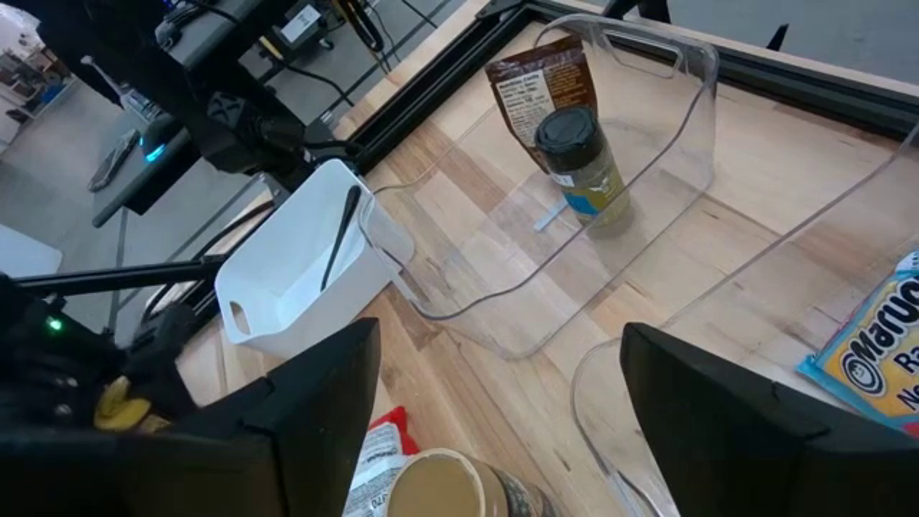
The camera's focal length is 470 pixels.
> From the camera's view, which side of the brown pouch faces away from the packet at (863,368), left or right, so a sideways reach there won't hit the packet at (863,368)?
left
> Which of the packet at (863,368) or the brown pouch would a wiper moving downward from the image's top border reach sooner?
the brown pouch
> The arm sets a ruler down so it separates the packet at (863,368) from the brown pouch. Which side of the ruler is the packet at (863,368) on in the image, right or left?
right
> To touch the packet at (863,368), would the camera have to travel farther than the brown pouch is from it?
no
